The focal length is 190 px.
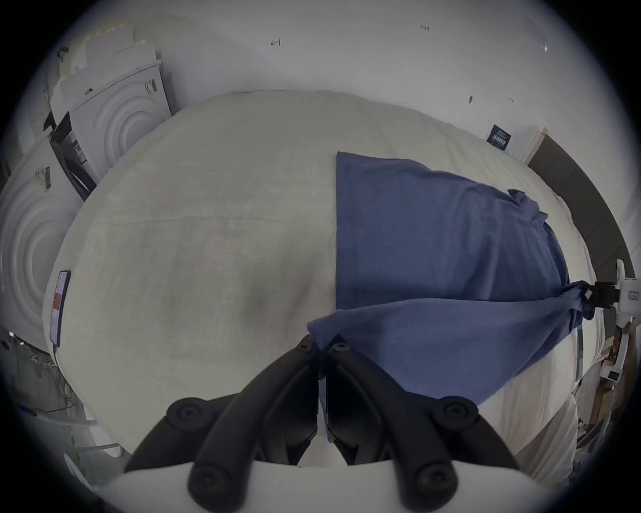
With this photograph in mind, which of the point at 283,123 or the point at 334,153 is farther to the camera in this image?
the point at 283,123

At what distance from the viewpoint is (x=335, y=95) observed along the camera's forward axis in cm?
58.5

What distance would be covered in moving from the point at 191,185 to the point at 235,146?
12.3 centimetres

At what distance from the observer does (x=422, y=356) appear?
0.445 feet

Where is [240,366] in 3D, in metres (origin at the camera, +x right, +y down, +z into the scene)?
(-0.068, 0.093, 0.136)

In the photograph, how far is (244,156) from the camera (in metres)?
0.282

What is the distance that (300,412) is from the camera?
65mm

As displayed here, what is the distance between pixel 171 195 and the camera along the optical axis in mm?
233

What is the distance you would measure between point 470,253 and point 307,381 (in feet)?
0.823

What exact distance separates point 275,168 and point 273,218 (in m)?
0.105

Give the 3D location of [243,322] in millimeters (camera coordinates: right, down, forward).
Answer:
(-69, 58, 155)

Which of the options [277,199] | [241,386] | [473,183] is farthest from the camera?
[473,183]

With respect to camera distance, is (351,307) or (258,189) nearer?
(351,307)

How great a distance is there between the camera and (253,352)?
143 millimetres

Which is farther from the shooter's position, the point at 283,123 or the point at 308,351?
the point at 283,123

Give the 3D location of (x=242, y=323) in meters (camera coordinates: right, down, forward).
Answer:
(-0.070, 0.059, 0.154)

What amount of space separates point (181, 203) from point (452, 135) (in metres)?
0.816

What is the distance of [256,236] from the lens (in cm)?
20.0

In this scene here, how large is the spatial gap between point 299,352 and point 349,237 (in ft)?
0.466

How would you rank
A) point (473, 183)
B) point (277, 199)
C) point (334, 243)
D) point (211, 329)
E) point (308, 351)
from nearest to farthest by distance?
point (308, 351) < point (211, 329) < point (334, 243) < point (277, 199) < point (473, 183)

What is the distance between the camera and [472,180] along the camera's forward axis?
11.64 inches

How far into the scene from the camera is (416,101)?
64.2 centimetres

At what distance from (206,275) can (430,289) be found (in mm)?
234
